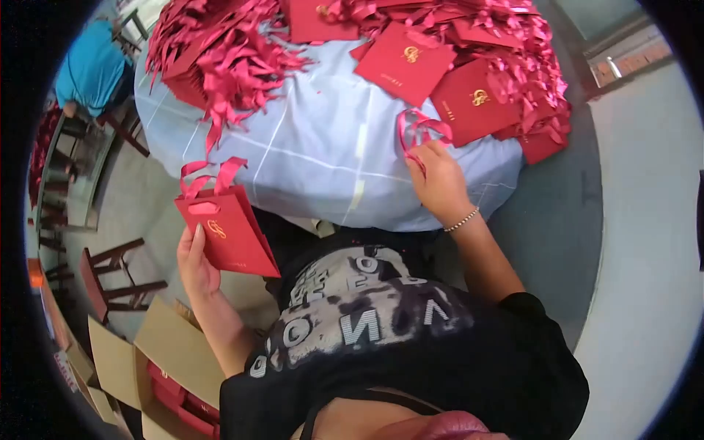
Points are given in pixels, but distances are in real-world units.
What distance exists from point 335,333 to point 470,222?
0.760 feet

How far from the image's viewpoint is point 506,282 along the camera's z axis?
0.28 metres

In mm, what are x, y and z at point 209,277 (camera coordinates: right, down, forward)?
(-246, 86, 270)

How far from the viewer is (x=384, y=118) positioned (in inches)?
13.80

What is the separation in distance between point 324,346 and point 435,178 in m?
0.25

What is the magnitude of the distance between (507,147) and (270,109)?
0.48m

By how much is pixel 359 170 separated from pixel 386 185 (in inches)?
1.98

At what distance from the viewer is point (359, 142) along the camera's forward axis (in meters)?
0.34

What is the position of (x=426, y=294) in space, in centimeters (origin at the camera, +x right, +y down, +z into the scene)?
(4.9, 6.6, 19.0)

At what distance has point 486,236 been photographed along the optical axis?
0.30 m

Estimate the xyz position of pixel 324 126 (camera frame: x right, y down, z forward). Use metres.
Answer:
(-0.072, -0.147, 0.326)

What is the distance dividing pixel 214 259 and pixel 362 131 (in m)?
0.31

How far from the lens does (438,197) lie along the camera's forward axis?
0.992ft

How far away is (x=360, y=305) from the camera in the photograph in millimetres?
189

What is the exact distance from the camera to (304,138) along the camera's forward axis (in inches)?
12.39

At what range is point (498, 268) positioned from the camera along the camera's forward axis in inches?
11.24

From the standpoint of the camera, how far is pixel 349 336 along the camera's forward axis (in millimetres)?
166
